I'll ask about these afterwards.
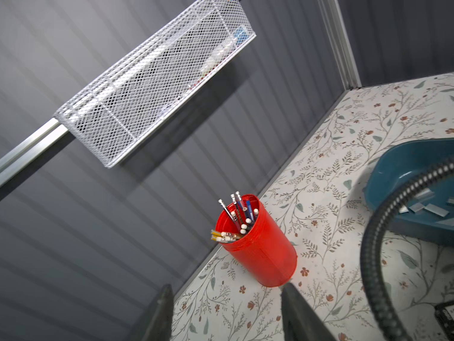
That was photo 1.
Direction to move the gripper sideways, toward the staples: right.
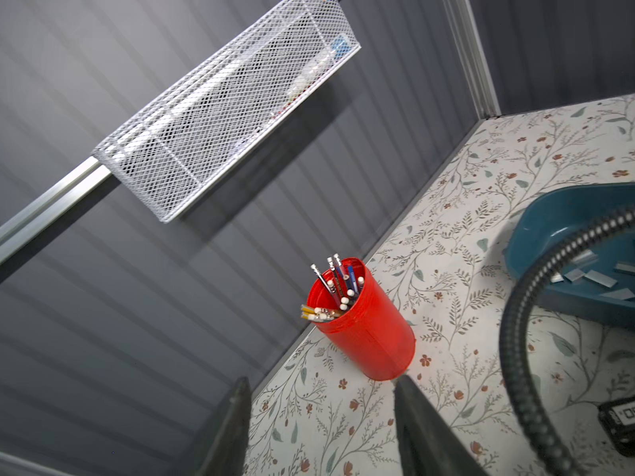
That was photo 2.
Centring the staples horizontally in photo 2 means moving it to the left.
